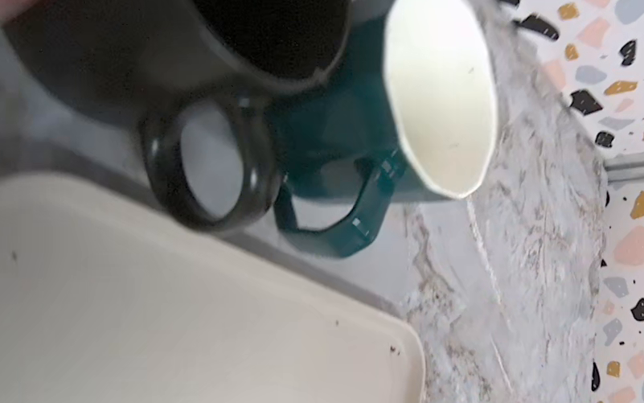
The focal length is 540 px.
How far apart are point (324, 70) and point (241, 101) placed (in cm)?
3.1

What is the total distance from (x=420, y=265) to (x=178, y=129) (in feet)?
0.70

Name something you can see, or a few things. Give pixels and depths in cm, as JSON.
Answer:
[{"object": "tray", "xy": [103, 333], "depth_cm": 23.9}]

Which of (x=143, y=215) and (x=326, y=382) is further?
(x=326, y=382)

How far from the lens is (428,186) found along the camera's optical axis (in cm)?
22.0

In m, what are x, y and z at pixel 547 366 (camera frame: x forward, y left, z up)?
(0.543, -0.247, -0.169)

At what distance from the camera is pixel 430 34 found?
254 millimetres

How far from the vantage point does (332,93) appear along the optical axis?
0.732ft

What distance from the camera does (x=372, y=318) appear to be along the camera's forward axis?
13.57 inches

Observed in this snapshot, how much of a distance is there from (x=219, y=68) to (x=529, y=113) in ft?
1.46

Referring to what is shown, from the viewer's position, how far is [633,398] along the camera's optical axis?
0.66 m

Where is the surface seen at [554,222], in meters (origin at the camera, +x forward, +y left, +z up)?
(0.579, -0.264, -0.021)

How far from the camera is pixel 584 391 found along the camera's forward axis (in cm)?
62.0

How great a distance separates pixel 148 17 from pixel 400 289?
247mm

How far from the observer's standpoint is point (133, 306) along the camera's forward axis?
24.8cm

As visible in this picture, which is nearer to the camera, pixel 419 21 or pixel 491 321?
pixel 419 21

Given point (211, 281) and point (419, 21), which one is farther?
point (211, 281)

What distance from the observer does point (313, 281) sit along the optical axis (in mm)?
303
